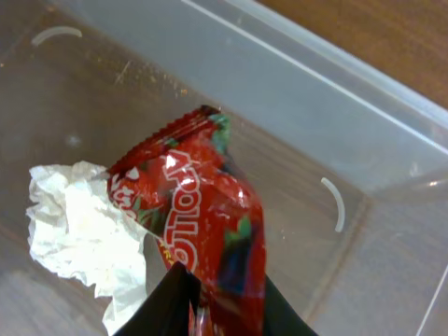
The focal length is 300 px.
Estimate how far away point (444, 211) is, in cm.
14.4
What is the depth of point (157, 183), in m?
0.096
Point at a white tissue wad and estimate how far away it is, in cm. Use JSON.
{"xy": [85, 237], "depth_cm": 16.6}
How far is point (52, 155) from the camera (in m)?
0.220
